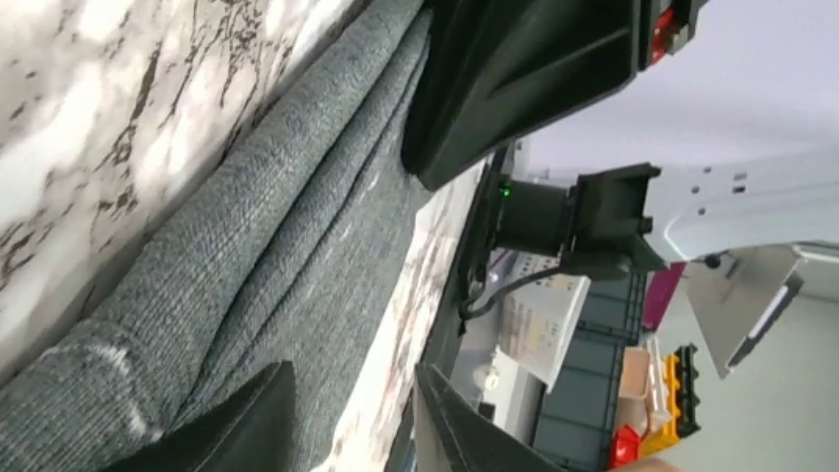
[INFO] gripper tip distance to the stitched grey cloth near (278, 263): 3 cm.
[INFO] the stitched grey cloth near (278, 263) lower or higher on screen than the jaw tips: Higher.
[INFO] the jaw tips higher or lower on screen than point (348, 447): Higher.
